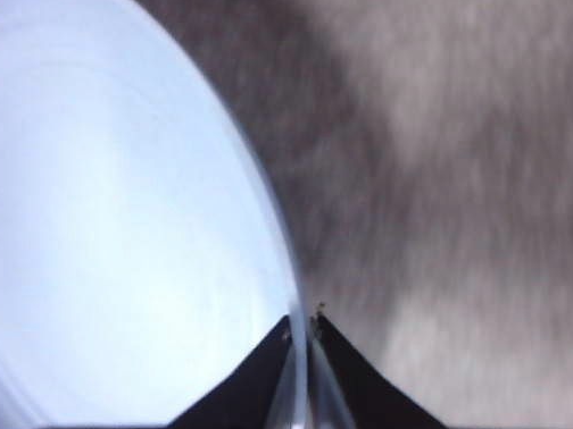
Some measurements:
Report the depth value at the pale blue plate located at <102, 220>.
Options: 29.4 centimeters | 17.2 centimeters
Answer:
17.2 centimeters
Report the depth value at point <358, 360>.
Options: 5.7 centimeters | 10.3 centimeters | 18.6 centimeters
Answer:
10.3 centimeters
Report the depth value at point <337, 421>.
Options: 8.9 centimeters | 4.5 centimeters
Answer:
8.9 centimeters
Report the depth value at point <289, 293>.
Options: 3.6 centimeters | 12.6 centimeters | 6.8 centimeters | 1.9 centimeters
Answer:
12.6 centimeters
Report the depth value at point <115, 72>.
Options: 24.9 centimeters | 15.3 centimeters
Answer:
15.3 centimeters
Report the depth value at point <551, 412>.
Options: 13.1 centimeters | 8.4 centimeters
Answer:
13.1 centimeters
